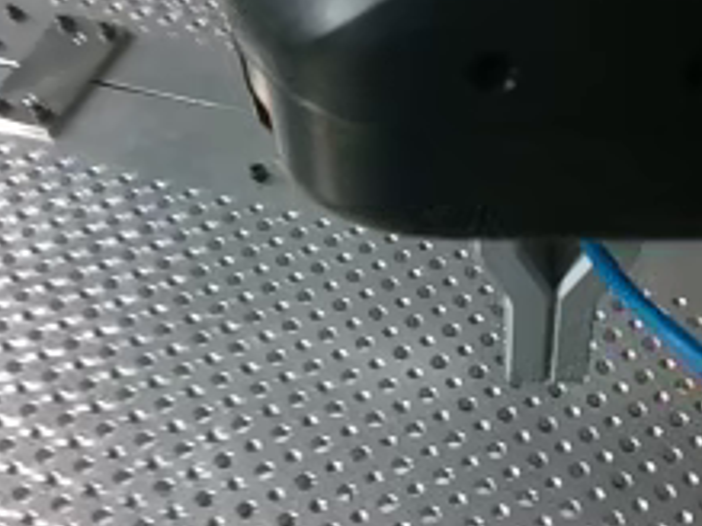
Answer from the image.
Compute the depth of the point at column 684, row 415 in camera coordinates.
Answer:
45.0 cm
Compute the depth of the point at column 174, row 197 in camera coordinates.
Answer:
57.0 cm
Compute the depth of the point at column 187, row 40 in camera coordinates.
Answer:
65.8 cm
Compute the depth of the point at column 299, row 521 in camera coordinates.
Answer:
43.7 cm
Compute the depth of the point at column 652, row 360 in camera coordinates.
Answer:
46.9 cm
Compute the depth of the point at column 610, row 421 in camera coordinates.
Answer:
45.5 cm
